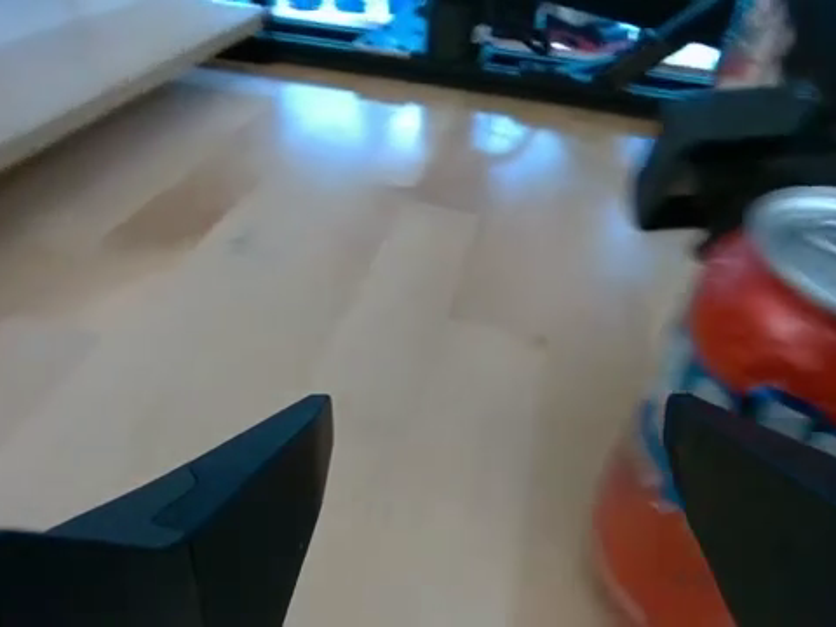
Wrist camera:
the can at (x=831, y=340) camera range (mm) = 99
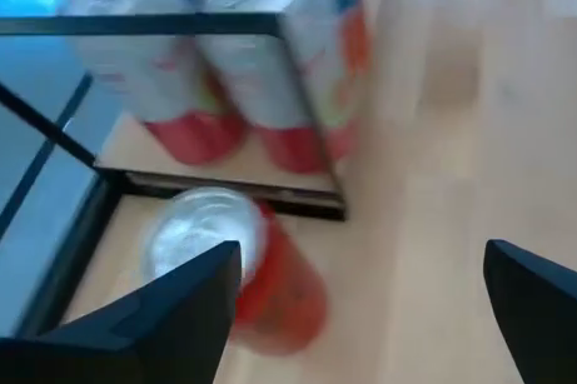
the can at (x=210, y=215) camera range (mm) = 176
